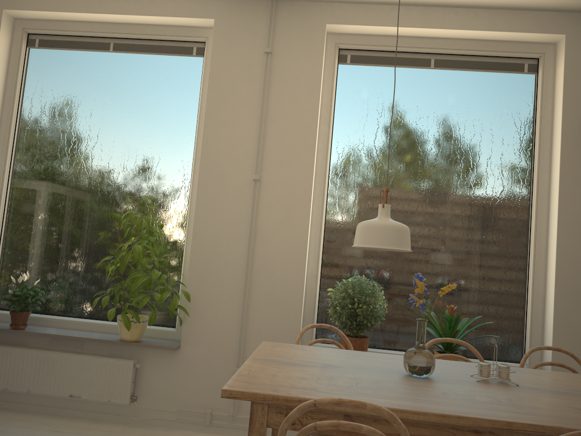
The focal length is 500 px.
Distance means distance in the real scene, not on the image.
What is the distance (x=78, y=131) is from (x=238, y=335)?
1.89 meters

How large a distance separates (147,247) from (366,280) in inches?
55.8

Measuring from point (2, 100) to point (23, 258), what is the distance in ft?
3.82

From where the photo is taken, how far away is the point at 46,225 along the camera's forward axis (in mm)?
3624

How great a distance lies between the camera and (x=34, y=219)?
3.64 metres

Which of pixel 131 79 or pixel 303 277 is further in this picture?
pixel 131 79

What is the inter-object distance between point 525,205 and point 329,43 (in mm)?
1728

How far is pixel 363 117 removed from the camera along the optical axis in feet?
11.5

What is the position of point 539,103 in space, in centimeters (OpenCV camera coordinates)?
(168, -75, 339)

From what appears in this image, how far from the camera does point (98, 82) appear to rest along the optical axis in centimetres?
369

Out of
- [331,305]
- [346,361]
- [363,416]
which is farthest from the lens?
[331,305]

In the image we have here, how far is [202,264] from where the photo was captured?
3326 mm

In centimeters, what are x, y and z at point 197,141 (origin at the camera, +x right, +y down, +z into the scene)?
(-66, -52, 356)

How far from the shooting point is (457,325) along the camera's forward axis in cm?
305

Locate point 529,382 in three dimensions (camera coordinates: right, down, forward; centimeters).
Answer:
(94, 66, 197)

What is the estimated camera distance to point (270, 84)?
3.40 meters

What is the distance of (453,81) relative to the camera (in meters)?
3.47

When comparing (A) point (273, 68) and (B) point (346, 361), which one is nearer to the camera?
(B) point (346, 361)

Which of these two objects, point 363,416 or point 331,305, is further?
point 331,305

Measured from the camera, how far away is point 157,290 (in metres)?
3.51

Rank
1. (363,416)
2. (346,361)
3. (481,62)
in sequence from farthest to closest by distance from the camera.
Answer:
(481,62)
(346,361)
(363,416)

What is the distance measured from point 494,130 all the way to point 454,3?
2.87 feet

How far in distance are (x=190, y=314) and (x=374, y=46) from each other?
7.27 ft
